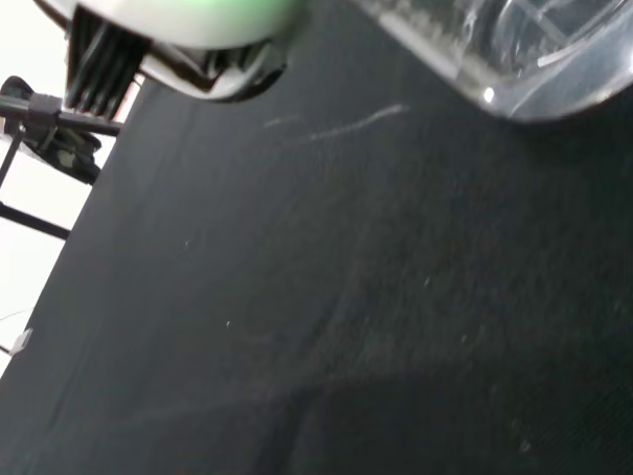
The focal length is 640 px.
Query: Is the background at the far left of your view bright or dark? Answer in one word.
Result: Bright
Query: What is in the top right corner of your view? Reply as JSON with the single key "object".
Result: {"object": "clear plastic container"}
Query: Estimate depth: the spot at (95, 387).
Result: 32.1 centimeters.
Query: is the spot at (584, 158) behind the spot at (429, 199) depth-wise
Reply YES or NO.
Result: NO.
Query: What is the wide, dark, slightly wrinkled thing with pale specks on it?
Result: It looks like a black cloth covering a surface.
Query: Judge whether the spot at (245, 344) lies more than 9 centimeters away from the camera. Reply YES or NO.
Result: YES.
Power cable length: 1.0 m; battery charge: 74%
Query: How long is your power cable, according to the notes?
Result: 1.0 m
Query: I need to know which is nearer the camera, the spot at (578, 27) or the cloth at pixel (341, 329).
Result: The spot at (578, 27).
